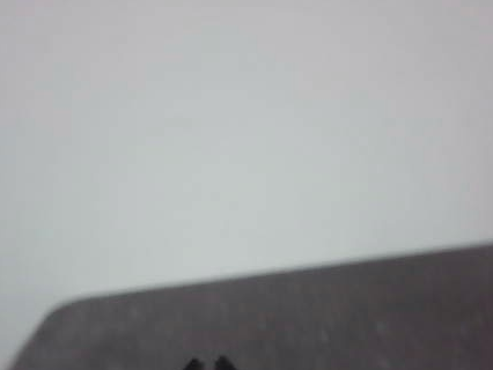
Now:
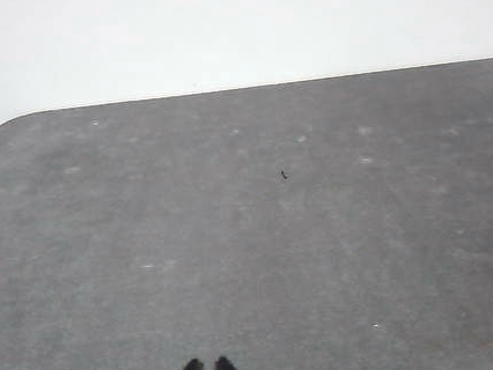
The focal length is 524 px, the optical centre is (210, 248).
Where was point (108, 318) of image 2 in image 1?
out of view
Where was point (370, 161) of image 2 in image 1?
[390, 367]
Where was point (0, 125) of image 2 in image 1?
[47, 314]
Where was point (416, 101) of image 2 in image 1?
[427, 294]
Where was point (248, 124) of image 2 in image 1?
[274, 317]
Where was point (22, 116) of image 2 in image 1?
[67, 303]
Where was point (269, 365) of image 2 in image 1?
out of view
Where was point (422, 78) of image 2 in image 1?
[431, 266]
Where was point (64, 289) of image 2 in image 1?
out of view
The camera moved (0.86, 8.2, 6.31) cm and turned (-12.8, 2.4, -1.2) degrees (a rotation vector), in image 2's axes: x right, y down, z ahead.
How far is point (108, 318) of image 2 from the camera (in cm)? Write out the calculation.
Match in image 1: out of view, so can't triangulate
Depth ~ 33.1 cm
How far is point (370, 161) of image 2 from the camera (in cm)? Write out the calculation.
Match in image 1: (390, 367)
Lens distortion: small
Without the rotation = (390, 367) rotated by (12.8, -2.4, 1.2) degrees = (360, 251)
Parallax in y = 251 - 161 = 90 px
Pixels from centre = 251 - 248 = 3 px
Depth = (focal length * move down - pixels from centre * move ahead) / parallax = (524 * 8.2 - 3 * 6.31) / 90 = (4296.8 - 18.93) / 90 = 4277.87 / 90 = 47.5 cm
